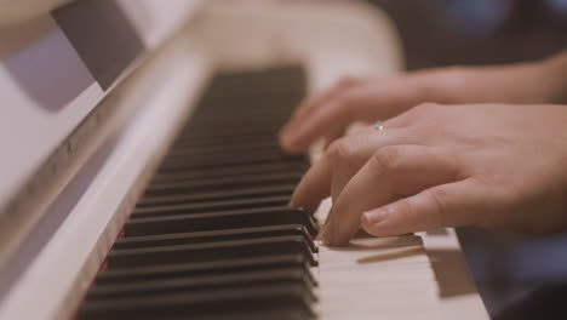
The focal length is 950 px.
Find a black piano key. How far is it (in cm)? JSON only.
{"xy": [202, 284], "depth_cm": 37.9}
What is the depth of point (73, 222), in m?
0.41
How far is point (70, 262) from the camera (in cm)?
38.7
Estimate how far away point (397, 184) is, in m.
0.42
